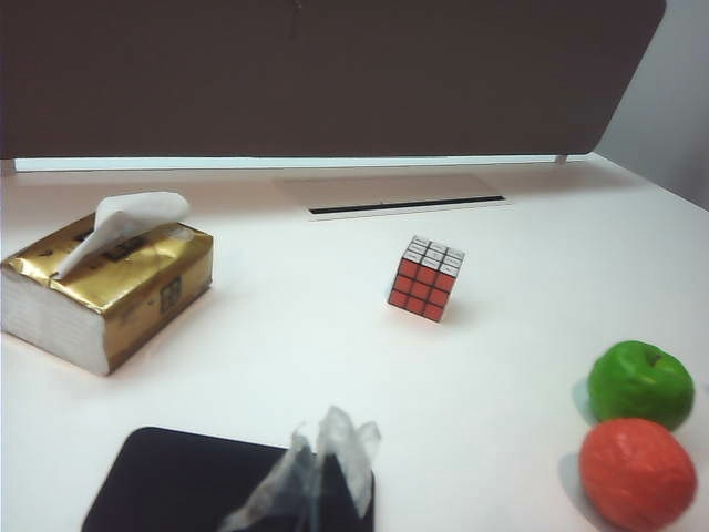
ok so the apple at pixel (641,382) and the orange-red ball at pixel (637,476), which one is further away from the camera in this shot the apple
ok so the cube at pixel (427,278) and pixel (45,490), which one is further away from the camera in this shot the cube at pixel (427,278)
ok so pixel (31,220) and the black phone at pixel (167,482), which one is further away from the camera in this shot pixel (31,220)
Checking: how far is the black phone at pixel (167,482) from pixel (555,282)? 50.7 cm
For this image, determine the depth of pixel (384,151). 81.3 cm
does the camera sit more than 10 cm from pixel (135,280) yes
